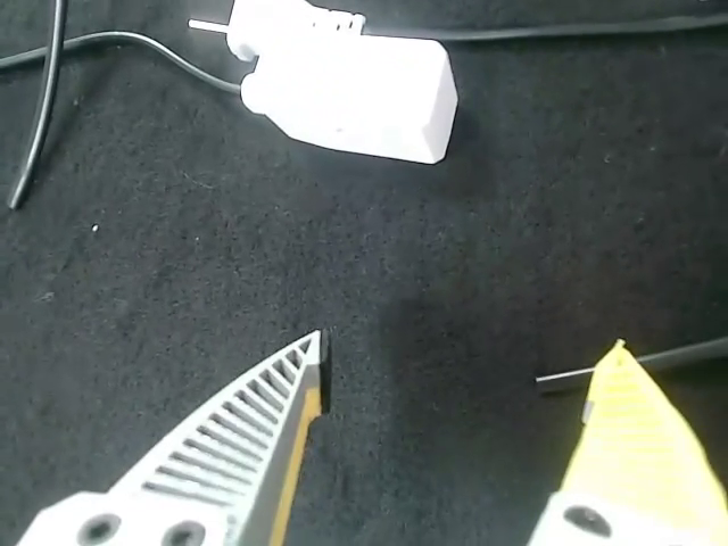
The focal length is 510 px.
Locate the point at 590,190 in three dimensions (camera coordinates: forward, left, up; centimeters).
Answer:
(15.4, -6.8, 2.4)

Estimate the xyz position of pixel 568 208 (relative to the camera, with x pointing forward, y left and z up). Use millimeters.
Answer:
(156, -62, 19)

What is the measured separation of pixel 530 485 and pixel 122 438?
0.478 ft

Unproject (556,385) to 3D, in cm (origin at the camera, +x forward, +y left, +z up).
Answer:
(14.9, -5.6, -3.3)

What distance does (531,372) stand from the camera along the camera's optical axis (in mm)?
152

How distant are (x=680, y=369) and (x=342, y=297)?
0.102 metres

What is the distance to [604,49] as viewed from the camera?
0.159m

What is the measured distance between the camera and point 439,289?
16.5 centimetres

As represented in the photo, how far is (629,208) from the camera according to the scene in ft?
0.492

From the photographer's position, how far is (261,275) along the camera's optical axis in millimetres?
187

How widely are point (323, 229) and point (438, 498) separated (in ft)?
0.312

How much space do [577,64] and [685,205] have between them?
0.054 m

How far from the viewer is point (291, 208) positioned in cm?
18.7

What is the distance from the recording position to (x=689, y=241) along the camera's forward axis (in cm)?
14.4

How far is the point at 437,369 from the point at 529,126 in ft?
0.269

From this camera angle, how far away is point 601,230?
0.497 ft

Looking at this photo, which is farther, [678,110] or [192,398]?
[192,398]

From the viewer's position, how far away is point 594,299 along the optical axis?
14.9 centimetres

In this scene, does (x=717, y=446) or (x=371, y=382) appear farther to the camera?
(x=371, y=382)
